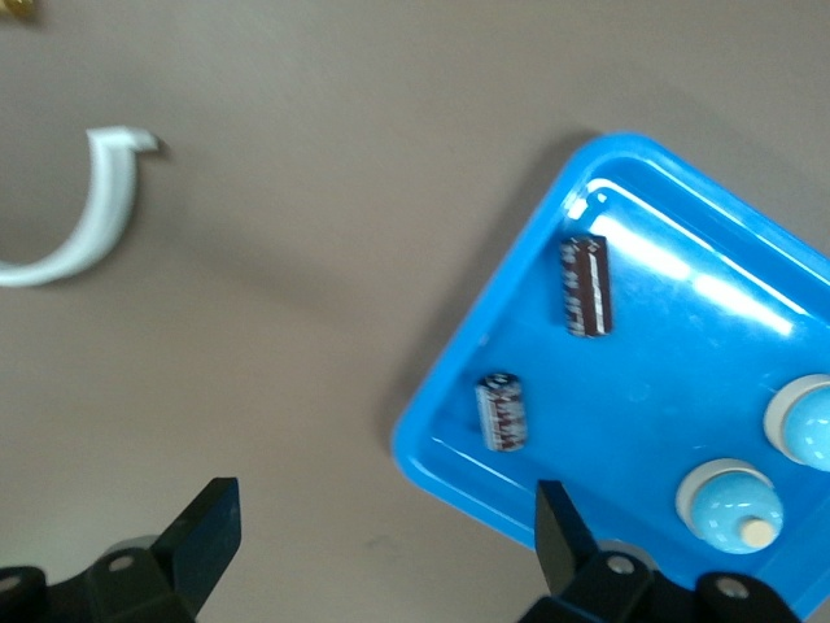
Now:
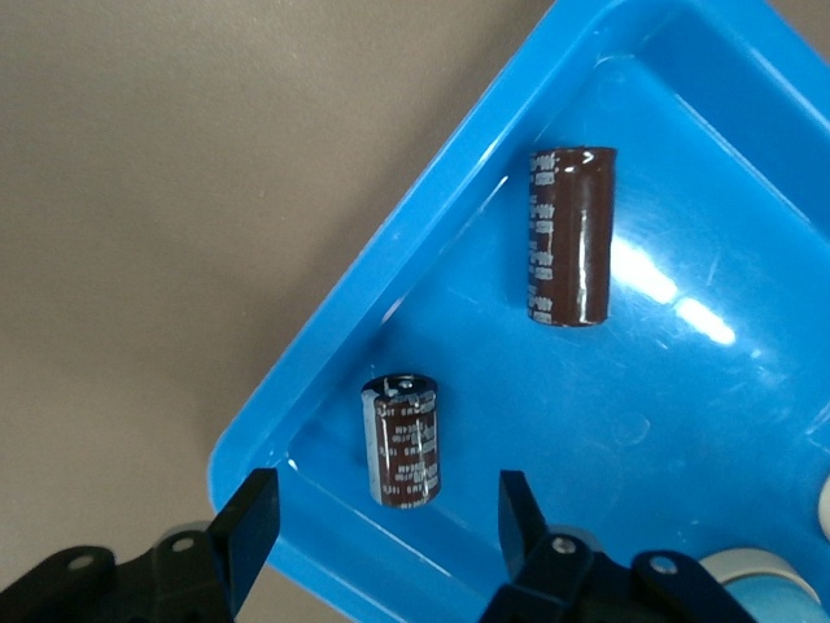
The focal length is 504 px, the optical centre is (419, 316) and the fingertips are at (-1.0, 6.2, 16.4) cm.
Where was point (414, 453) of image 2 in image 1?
[512, 419]
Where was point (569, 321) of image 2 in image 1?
[592, 334]
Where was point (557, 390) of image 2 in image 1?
[590, 373]
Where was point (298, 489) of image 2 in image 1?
[440, 450]
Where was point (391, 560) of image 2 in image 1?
[502, 486]
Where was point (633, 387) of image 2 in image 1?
[637, 366]
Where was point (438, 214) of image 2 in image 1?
[509, 287]
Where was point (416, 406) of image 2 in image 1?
[510, 392]
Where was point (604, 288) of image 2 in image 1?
[609, 313]
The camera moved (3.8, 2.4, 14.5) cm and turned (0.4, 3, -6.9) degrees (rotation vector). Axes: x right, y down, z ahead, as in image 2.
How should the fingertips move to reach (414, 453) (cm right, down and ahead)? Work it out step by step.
Same point in image 1: (512, 419)
Lens distortion: small
Without the rotation = (512, 419) rotated by (-0.4, -3, 6.9) degrees = (472, 431)
Parallax in x = 472 - 414 = 58 px
Pixels from centre = 472 - 419 = 53 px
Depth = (focal length * move right - pixels from centre * move ahead) / parallax = (504 * 3.8 - 53 * 14.5) / 58 = (1915.2 - 768.5) / 58 = 1146.7 / 58 = 19.8 cm
Right of the camera = (x - centre x) * depth / focal length = (414 - 419) * 19.8 / 504 = -0.2 cm
Down from the camera = (y - centre y) * depth / focal length = (453 - 316) * 19.8 / 504 = 5.4 cm
From the fingertips = (right, down, depth) - fingertips = (-0.2, 5.4, 19.8) - (-1.0, 6.2, 16.4) = (0.8, -0.8, 3.4) cm
Would the fingertips close on that exact spot? no
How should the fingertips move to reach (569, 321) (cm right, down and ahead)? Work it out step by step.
Same point in image 1: (592, 334)
Lens distortion: small
Without the rotation = (592, 334) rotated by (-0.4, -3, 6.9) degrees = (560, 356)
Parallax in y = 356 - 321 = 35 px
Pixels from centre = 356 - 316 = 40 px
Depth = (focal length * move down - pixels from centre * move ahead) / parallax = (504 * 2.4 - 40 * 14.5) / 35 = (1209.6 - 580) / 35 = 629.6 / 35 = 18.0 cm
Right of the camera = (x - centre x) * depth / focal length = (569 - 419) * 18.0 / 504 = 5.4 cm
Down from the camera = (y - centre y) * depth / focal length = (321 - 316) * 18.0 / 504 = 0.2 cm
From the fingertips = (right, down, depth) - fingertips = (5.4, 0.2, 18.0) - (-1.0, 6.2, 16.4) = (6.4, -6.0, 1.6) cm
Would the fingertips close on that exact spot? no
